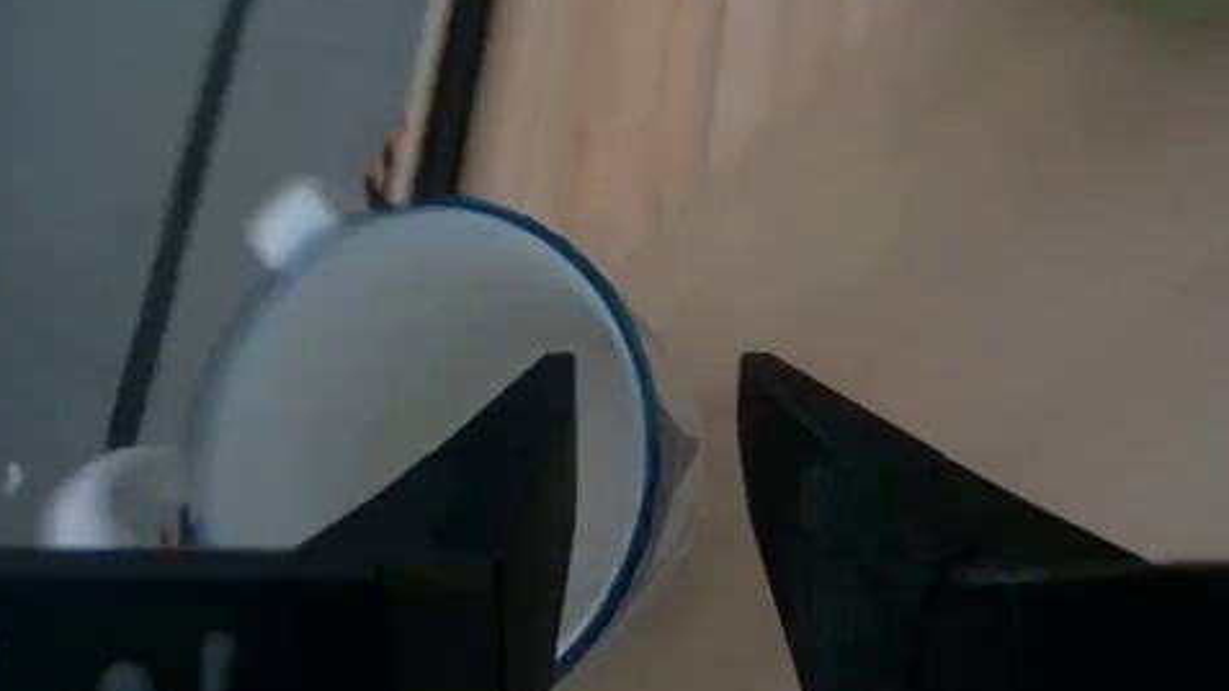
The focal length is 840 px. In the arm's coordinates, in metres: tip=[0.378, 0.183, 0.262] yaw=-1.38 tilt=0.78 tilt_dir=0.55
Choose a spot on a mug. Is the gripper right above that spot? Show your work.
Mug: pixel (416, 297)
Where the gripper would land: (793, 484)
Error right in the picture ≈ -0.055 m
Error up in the picture ≈ 0.027 m
Picture right, in the arm's axes = (cos(yaw), sin(yaw)) = (cos(-1.38), sin(-1.38)) = (0.190, -0.982)
Picture up, in the arm's axes = (-sin(yaw), cos(yaw)) = (0.982, 0.190)
Move = error right × picture right + error up × picture up = -0.055 × (0.190, -0.982) + 0.027 × (0.982, 0.190) = (0.016, 0.059) m
New position = tip + move = (0.378, 0.183) + (0.016, 0.059) = (0.394, 0.242) m
Length of the move = √(0.016² + 0.059²) = 0.061 m
Lined up (within 0.02 m)? 0.061 ≥ 0.02, so no
